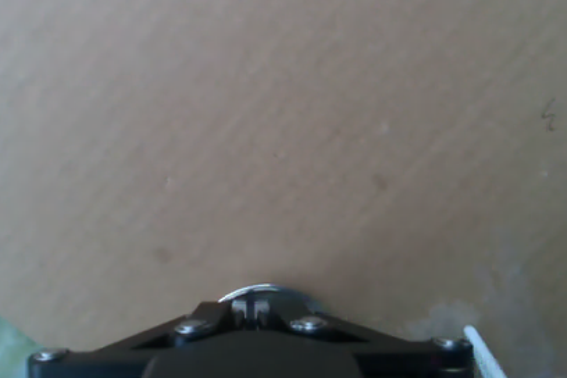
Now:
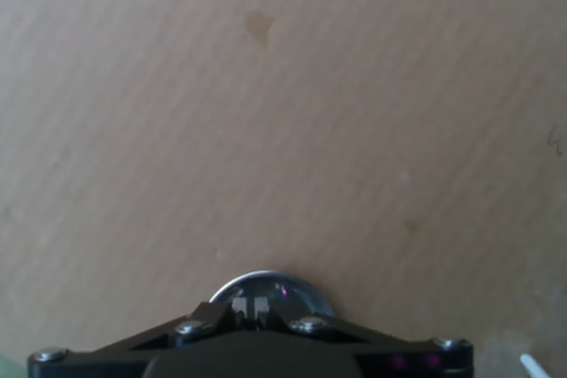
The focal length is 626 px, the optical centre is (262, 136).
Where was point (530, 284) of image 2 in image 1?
[490, 257]
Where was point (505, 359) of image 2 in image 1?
[448, 326]
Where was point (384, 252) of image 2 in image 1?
[347, 204]
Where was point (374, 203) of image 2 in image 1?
[346, 153]
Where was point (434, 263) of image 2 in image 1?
[397, 223]
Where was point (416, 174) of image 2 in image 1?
[395, 129]
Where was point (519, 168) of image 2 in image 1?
[503, 139]
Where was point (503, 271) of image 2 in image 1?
[466, 241]
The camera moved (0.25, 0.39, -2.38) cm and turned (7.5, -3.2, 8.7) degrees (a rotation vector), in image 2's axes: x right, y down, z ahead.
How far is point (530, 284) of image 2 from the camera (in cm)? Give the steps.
Same point in image 1: (490, 257)
Lens distortion: small
Corrected for the turn = (490, 257) rotated by (-7.5, 3.2, -8.7) degrees = (561, 307)
Parallax in x = 561 - 530 = 31 px
Pixels from centre = 561 - 262 = 299 px
Depth = (focal length * move right - pixels from centre * move ahead) / parallax = (626 * 0.25 - 299 * (-2.38)) / 31 = (156.5 - (-711.62)) / 31 = 868.12 / 31 = 28.0 cm
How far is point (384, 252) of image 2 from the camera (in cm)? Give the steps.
Same point in image 1: (347, 204)
Lens distortion: small
Corrected for the turn = (347, 204) rotated by (-7.5, 3.2, -8.7) degrees = (401, 272)
Parallax in y = 272 - 252 = 20 px
Pixels from centre = 272 - 136 = 136 px
Depth = (focal length * move down - pixels from centre * move ahead) / parallax = (626 * 0.39 - 136 * (-2.38)) / 20 = (244.14 - (-323.68)) / 20 = 567.82 / 20 = 28.4 cm
